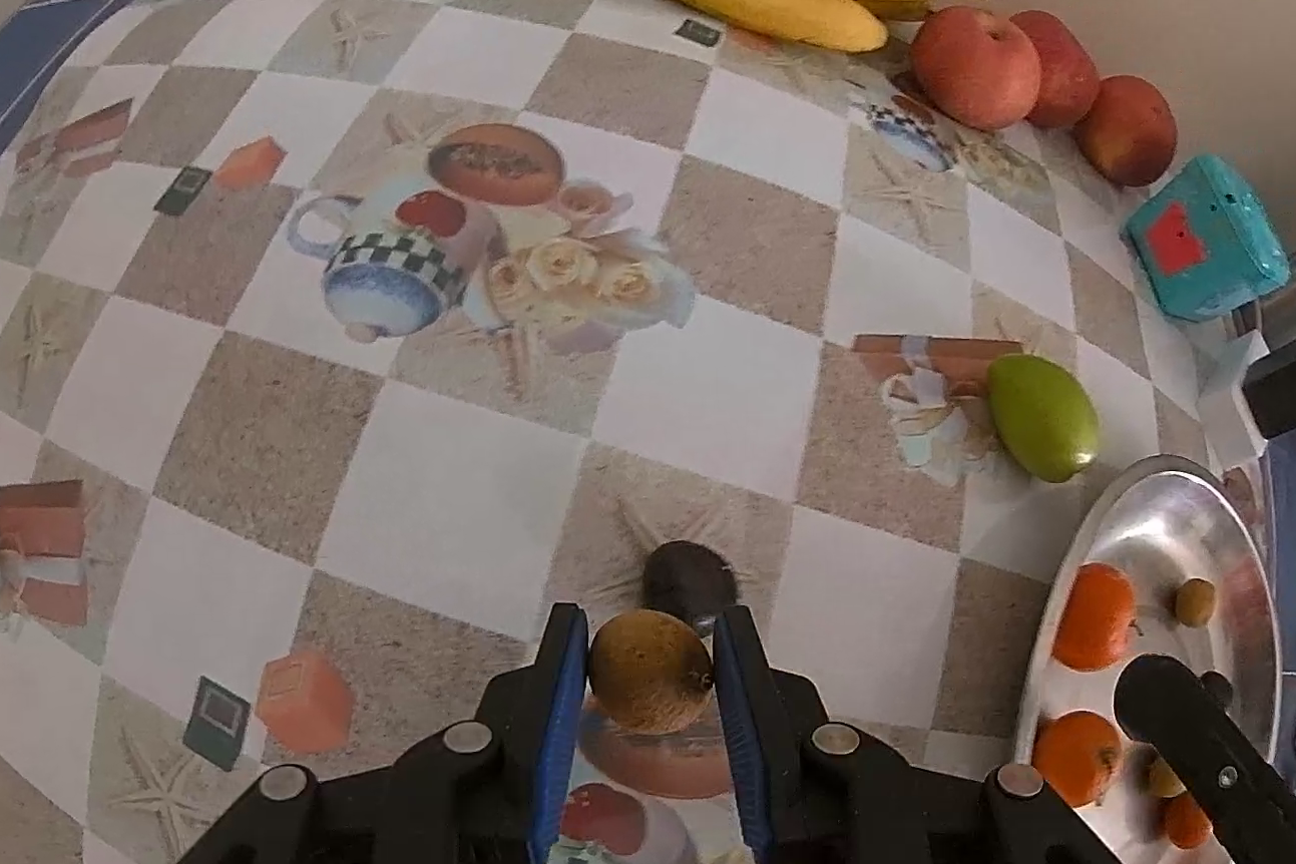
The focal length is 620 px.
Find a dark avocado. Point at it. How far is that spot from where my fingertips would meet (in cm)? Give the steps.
Where the fingertips would meet: at (642, 620), depth ≈ 13.1 cm
Dark avocado: at (688, 580), depth ≈ 15.5 cm
Forward = object depth - fingertip depth = 15.5 - 13.1 = 2.4 cm
Right of the fingertips ≈ 1.2 cm
Down from the fingertips ≈ -0.4 cm
Total distance = sqrt(forward^2 + right^2 + down^2) = sqrt(2.4^2 + 1.2^2 + (-0.4)^2) = 2.7 cm
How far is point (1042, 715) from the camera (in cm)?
18.0
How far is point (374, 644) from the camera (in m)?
0.153
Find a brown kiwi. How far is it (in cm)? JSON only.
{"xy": [646, 670], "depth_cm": 11.4}
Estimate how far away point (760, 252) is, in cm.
21.1
